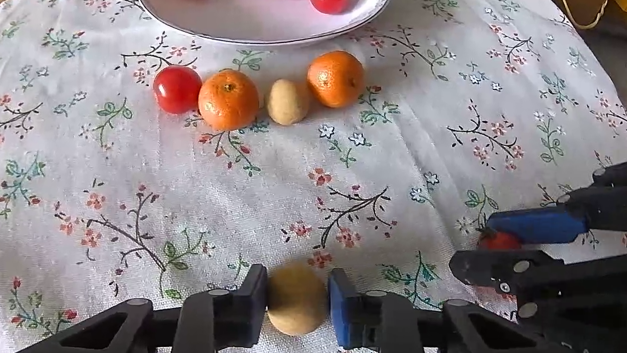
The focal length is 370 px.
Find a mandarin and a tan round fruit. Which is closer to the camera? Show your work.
Mandarin: at (228, 100), depth ~ 18.6 cm
Tan round fruit: at (295, 297), depth ~ 14.0 cm
Depths: 14.0 < 18.6
Answer: tan round fruit
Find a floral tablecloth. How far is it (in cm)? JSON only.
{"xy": [101, 204], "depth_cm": 17.5}
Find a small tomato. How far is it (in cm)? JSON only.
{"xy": [176, 88], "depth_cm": 18.9}
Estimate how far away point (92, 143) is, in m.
0.19
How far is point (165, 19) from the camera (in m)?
0.21
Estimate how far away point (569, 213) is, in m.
0.14
